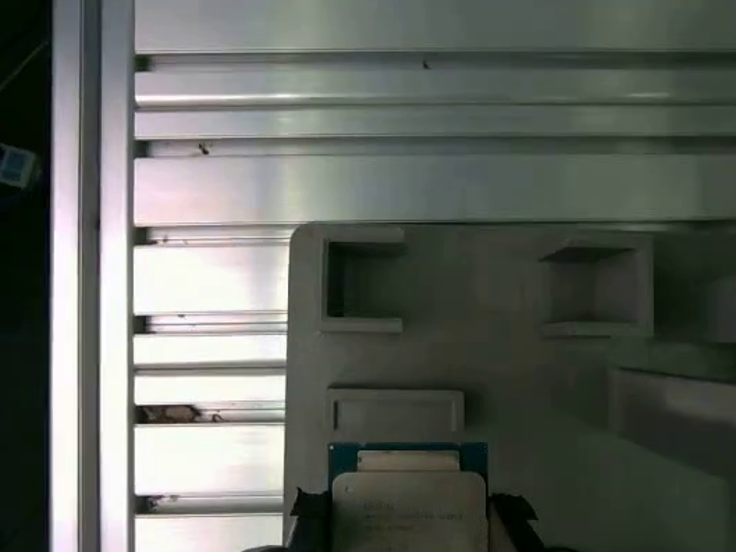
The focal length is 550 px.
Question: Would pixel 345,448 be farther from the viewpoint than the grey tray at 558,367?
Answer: No.

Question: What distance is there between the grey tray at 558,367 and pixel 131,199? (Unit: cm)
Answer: About 20.5 centimetres.

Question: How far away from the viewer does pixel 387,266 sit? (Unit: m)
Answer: Roughly 0.242 metres from the viewpoint.

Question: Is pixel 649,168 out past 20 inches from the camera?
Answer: No.

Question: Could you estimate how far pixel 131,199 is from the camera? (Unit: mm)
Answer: About 252 millimetres from the camera.

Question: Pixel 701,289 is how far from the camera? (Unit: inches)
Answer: About 9.2 inches.

